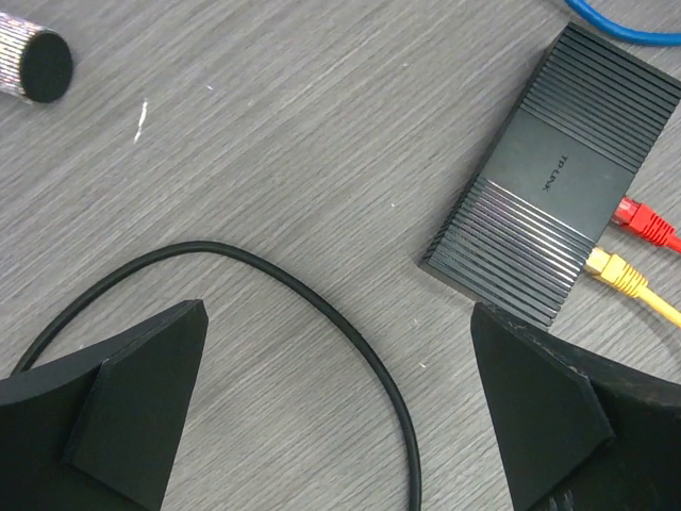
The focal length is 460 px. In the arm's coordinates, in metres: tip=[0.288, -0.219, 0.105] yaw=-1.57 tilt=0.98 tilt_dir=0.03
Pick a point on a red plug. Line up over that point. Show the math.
Red plug: at (642, 220)
Spot straight below the gripper: (346, 309)
Error right in the image ≈ 0.146 m
Error up in the image ≈ 0.043 m
Image right, in the arm's axes = (cos(yaw), sin(yaw)) = (cos(-1.57), sin(-1.57)) = (0.001, -1.000)
Image up, in the arm's axes = (-sin(yaw), cos(yaw)) = (1.000, 0.001)
Move = error right * image right + error up * image up = 0.146 * (0.001, -1.000) + 0.043 * (1.000, 0.001) = (0.043, -0.146) m
New position = tip + move = (0.288, -0.219) + (0.043, -0.146) = (0.331, -0.365) m
Distance to move = sqrt(0.043^2 + (-0.146)^2) = 0.152 m
Lined up already (within 0.02 m)? 0.152 >= 0.02, so no
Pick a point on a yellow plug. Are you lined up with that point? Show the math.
Yellow plug: at (616, 272)
Spot straight below the gripper: (346, 309)
Error right in the image ≈ 0.132 m
Error up in the image ≈ 0.018 m
Image right, in the arm's axes = (cos(yaw), sin(yaw)) = (cos(-1.57), sin(-1.57)) = (0.001, -1.000)
Image up, in the arm's axes = (-sin(yaw), cos(yaw)) = (1.000, 0.001)
Move = error right * image right + error up * image up = 0.132 * (0.001, -1.000) + 0.018 * (1.000, 0.001) = (0.018, -0.132) m
New position = tip + move = (0.288, -0.219) + (0.018, -0.132) = (0.306, -0.351) m
Distance to move = sqrt(0.018^2 + (-0.132)^2) = 0.133 m
Lined up (within 0.02 m)? 0.133 >= 0.02, so no
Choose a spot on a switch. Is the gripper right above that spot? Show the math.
Switch: at (554, 176)
Spot straight below the gripper: (346, 309)
Error right in the image ≈ 0.100 m
Error up in the image ≈ 0.063 m
Image right, in the arm's axes = (cos(yaw), sin(yaw)) = (cos(-1.57), sin(-1.57)) = (0.001, -1.000)
Image up, in the arm's axes = (-sin(yaw), cos(yaw)) = (1.000, 0.001)
Move = error right * image right + error up * image up = 0.100 * (0.001, -1.000) + 0.063 * (1.000, 0.001) = (0.063, -0.100) m
New position = tip + move = (0.288, -0.219) + (0.063, -0.100) = (0.351, -0.319) m
Distance to move = sqrt(0.063^2 + (-0.100)^2) = 0.118 m
Lined up (within 0.02 m)? 0.118 >= 0.02, so no
